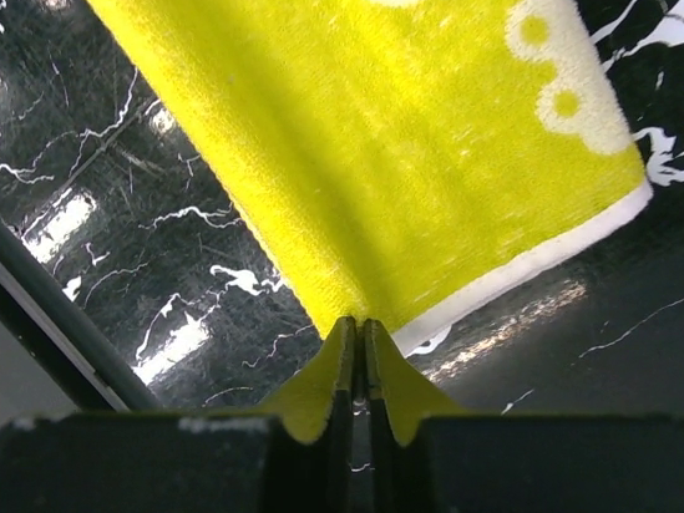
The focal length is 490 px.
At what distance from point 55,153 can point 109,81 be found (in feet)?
0.134

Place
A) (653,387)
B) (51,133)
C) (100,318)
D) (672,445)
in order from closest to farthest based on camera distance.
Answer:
(672,445) → (653,387) → (51,133) → (100,318)

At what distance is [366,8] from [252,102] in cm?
4.5

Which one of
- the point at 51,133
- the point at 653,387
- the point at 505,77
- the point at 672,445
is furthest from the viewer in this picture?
the point at 51,133

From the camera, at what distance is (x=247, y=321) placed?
0.683 ft

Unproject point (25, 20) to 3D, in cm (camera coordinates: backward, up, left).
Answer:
(-19.1, 9.0, 12.0)

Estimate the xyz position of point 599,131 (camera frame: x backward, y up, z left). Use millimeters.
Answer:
(-141, 37, -76)

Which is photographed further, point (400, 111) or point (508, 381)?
point (508, 381)

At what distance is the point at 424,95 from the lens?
0.150 metres

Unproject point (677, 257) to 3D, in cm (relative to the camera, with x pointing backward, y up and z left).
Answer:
(-16.0, 0.0, -11.4)

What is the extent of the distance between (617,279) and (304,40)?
5.25 inches

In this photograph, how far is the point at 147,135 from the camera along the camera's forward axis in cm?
19.3

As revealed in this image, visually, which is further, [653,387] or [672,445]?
[653,387]

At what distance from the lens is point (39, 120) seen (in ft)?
0.665

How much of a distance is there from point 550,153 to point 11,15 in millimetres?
203

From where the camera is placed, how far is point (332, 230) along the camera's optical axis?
15.9 centimetres

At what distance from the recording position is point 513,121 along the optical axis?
0.476 ft

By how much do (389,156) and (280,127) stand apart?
3.6 cm

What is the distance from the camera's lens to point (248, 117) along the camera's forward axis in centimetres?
15.5

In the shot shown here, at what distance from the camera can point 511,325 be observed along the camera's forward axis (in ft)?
0.594

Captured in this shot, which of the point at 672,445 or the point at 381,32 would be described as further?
the point at 381,32

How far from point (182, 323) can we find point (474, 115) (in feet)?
0.487

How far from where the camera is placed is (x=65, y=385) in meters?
0.246
